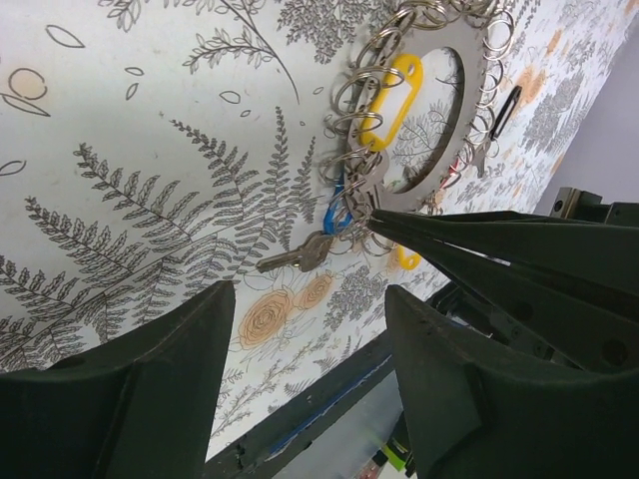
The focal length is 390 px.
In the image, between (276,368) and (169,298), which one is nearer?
(169,298)

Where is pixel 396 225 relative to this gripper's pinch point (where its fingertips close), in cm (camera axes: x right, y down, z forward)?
(4.1, -2.6, 3.4)

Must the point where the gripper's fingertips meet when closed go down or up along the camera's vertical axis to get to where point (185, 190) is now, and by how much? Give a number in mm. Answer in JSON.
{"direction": "up", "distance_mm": 37}

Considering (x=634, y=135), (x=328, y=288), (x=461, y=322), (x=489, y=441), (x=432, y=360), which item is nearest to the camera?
(x=489, y=441)

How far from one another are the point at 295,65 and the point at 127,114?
6.5cm

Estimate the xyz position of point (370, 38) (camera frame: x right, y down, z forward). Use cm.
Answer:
(2.6, -8.9, 16.9)

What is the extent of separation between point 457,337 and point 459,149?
0.231m

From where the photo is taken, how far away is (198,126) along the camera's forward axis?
0.427 feet

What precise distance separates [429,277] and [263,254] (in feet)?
0.916

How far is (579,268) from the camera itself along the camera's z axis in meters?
0.131

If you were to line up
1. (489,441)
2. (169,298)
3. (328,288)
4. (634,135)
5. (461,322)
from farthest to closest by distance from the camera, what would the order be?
(634,135), (461,322), (328,288), (169,298), (489,441)

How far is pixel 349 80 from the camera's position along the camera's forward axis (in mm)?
169

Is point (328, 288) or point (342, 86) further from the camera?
point (328, 288)

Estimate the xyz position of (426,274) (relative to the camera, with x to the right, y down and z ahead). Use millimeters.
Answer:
(121, 33, 411)

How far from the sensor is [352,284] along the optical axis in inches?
11.28

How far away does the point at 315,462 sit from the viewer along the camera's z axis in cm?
47.5

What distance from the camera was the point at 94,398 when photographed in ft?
0.182

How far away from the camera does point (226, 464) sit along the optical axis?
0.289 metres

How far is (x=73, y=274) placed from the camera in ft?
0.409

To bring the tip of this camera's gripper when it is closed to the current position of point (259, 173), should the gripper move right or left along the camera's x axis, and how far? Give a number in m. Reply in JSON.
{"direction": "left", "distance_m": 0.020}

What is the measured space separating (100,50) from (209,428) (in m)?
0.109

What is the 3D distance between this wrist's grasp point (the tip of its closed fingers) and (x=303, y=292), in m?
0.090

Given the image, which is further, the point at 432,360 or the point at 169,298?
the point at 169,298

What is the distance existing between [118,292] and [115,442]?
0.088m

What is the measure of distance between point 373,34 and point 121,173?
0.121 meters

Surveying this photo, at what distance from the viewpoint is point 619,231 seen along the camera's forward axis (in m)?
0.124

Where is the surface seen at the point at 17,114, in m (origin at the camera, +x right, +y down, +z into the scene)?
(-0.071, -0.031, 0.093)
